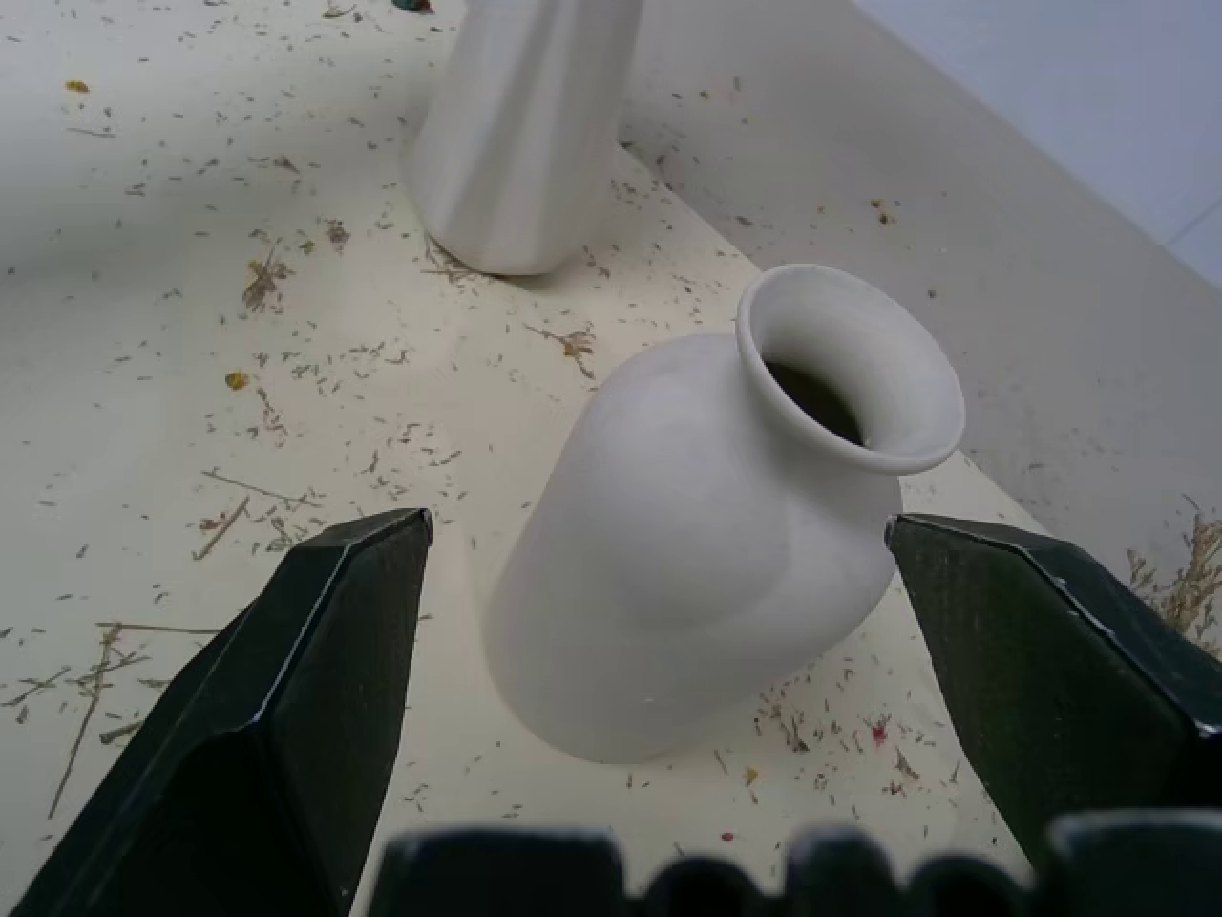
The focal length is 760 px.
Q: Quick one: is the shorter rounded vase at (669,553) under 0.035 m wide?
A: No.
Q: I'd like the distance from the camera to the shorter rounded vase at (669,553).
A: ~13.7 cm.
